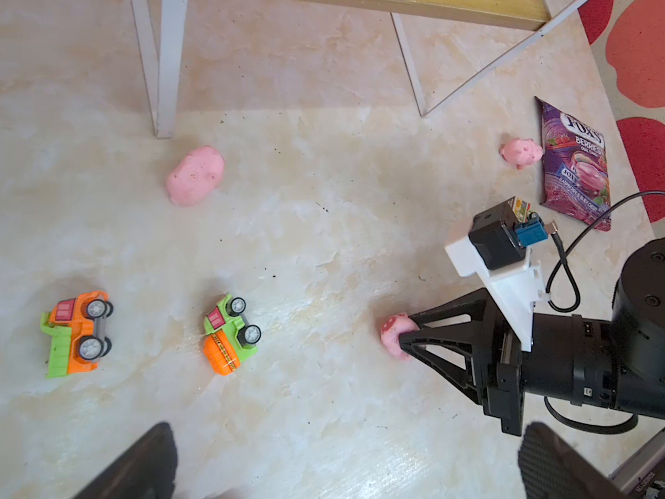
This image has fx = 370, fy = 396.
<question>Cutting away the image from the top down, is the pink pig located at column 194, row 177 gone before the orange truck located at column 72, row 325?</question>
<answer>yes</answer>
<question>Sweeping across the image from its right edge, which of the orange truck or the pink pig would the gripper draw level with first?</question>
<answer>the pink pig</answer>
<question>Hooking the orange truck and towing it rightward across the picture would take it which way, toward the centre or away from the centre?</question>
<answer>toward the centre</answer>
